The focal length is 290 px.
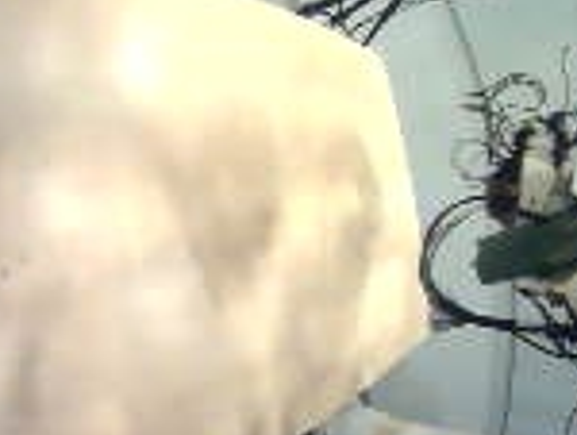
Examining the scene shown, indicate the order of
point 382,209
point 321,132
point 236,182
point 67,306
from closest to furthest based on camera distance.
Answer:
point 67,306
point 236,182
point 321,132
point 382,209

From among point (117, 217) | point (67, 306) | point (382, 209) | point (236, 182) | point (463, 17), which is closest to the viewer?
point (67, 306)

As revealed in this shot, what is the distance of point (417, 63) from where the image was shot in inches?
34.84

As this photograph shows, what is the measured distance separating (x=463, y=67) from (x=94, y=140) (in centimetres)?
98.4

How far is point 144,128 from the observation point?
0.304 metres

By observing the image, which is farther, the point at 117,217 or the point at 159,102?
the point at 159,102

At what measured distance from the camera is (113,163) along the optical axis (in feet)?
0.901

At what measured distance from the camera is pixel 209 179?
13.80 inches

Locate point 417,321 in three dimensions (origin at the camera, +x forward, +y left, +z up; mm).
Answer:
(636, -314, -245)

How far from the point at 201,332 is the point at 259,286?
0.326 ft

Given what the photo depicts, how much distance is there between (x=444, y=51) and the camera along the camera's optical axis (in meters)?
0.805

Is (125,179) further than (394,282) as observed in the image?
No

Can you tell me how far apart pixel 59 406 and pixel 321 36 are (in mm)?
701

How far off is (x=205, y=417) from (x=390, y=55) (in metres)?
1.166

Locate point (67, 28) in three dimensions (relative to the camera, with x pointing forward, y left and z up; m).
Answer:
(0.254, 0.259, 0.235)

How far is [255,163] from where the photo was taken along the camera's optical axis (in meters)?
0.400

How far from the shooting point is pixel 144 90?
31.1 cm

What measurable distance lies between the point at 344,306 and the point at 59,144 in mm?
463

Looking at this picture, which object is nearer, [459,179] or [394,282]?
[394,282]

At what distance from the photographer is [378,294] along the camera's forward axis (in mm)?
533

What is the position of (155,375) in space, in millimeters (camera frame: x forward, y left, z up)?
(266, 144, -170)

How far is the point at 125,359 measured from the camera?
249 mm

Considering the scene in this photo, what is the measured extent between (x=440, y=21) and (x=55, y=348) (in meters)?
1.205
